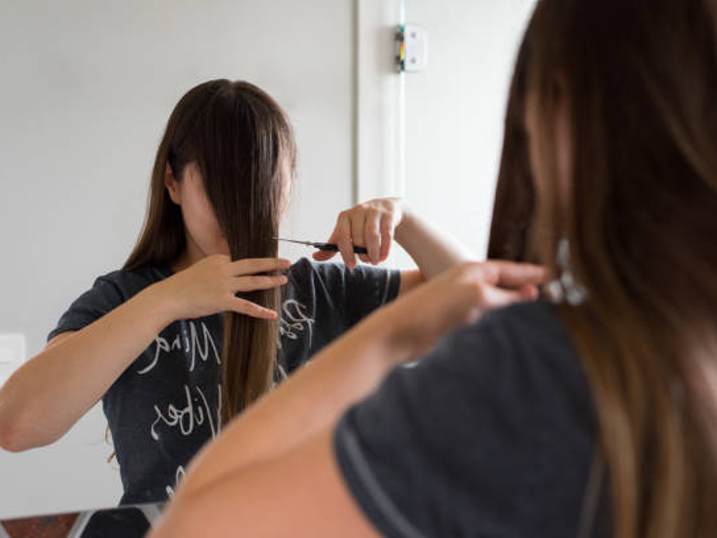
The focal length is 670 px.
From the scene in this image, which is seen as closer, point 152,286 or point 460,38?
point 152,286

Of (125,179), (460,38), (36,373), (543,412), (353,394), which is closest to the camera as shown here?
(543,412)

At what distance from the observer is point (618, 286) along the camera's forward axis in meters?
0.27

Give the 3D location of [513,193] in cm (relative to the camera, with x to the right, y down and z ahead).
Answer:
(10, -5, 44)

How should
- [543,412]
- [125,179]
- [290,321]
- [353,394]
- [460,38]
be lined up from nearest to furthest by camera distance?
[543,412] < [353,394] < [290,321] < [125,179] < [460,38]

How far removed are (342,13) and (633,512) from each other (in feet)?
3.22

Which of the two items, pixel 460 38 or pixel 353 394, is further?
pixel 460 38

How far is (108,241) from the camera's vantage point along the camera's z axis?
3.12 feet

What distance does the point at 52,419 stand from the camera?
63cm

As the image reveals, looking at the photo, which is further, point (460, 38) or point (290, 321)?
point (460, 38)

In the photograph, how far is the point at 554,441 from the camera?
0.24 m

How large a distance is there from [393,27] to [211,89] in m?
0.48

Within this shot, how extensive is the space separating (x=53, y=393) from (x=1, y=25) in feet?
1.83

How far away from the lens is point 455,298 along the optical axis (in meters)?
0.33

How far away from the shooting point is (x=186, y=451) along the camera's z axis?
28.0 inches

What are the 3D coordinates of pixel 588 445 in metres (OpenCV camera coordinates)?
(0.08, 0.06, 0.24)

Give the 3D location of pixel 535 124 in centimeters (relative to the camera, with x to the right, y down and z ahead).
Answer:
(9, -7, 32)

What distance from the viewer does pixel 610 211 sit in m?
0.29

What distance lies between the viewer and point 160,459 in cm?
70

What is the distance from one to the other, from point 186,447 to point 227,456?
0.45 metres

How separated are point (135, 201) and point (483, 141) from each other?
60 centimetres

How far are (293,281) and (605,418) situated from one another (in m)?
0.59

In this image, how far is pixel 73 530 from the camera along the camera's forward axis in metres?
0.60
